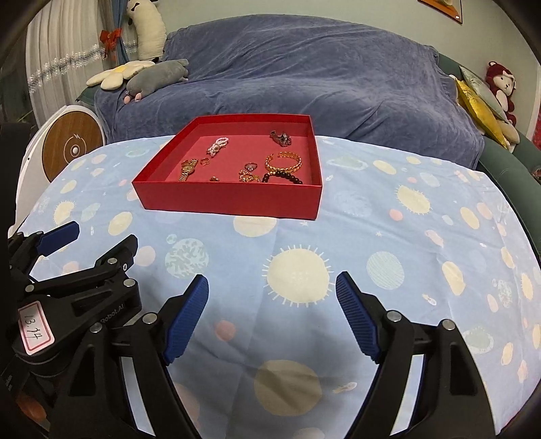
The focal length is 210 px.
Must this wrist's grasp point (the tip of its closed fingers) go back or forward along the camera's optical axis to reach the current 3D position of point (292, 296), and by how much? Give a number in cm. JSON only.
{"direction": "forward", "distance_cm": 5.0}

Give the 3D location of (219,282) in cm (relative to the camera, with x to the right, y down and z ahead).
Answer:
(-4.9, 6.1, 19.0)

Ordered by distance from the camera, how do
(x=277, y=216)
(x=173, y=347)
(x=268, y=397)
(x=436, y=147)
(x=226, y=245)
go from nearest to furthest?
(x=173, y=347), (x=268, y=397), (x=226, y=245), (x=277, y=216), (x=436, y=147)

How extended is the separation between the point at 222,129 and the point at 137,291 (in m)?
0.39

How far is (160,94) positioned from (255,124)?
2.849 feet

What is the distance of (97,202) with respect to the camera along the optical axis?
0.28 m

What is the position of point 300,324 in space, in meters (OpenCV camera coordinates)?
(0.026, 0.089, 0.161)

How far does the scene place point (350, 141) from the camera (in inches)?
15.63

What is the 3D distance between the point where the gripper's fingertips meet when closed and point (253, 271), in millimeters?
74

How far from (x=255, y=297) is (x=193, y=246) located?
0.298ft

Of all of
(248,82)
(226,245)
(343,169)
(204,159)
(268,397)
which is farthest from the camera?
(248,82)

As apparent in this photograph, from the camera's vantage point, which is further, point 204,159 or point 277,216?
point 204,159

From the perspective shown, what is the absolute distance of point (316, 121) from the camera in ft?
2.52

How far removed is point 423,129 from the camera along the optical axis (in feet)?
2.24

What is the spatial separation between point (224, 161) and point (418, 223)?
0.32 metres

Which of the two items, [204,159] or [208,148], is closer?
[204,159]

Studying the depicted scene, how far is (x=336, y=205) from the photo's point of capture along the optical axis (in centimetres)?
26.2

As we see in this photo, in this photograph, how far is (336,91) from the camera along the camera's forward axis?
746 mm

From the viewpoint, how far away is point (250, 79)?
92.2 centimetres

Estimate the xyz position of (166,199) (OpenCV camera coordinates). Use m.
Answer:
(-0.134, -0.026, 0.244)

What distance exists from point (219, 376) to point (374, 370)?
5.00 inches

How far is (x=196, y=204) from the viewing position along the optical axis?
0.806ft

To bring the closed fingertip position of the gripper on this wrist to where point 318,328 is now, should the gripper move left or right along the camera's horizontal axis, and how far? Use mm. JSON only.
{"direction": "right", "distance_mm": 40}

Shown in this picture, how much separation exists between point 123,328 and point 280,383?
12.2cm

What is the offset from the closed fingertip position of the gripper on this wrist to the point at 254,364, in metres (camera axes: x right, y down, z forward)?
(-0.013, 0.079, 0.006)

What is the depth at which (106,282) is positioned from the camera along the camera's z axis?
0.273ft

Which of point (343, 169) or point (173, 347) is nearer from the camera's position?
point (173, 347)
